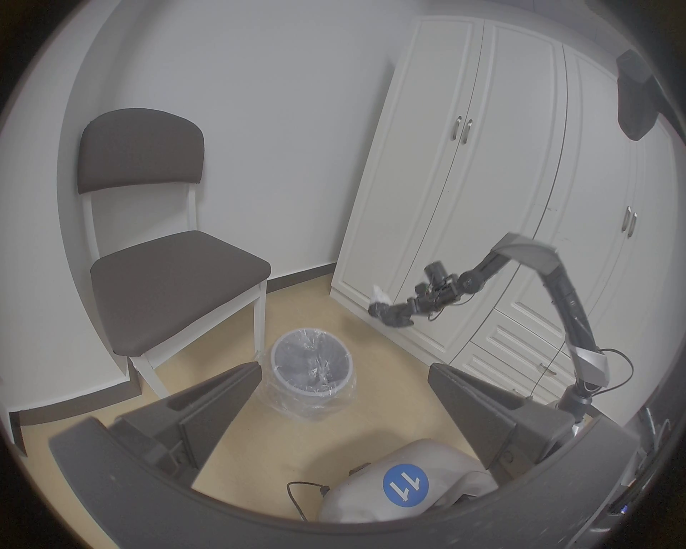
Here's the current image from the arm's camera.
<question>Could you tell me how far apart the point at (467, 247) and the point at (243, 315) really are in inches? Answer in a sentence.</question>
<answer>I get 41.7 in.</answer>
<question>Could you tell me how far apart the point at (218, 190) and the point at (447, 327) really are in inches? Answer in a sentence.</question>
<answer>I get 44.2 in.</answer>
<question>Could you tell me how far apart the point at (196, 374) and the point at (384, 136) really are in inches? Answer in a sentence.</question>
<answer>I get 49.9 in.</answer>
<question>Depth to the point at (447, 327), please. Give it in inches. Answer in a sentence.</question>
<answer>That's 30.2 in.</answer>
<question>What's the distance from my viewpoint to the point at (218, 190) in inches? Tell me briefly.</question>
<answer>About 22.7 in.</answer>
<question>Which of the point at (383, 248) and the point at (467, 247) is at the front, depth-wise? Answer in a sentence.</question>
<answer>The point at (467, 247) is closest.</answer>
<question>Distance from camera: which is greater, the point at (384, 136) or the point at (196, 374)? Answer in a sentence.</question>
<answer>The point at (384, 136) is the farther one.</answer>
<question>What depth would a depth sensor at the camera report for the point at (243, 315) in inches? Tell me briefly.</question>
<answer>Maybe 33.1 in.</answer>
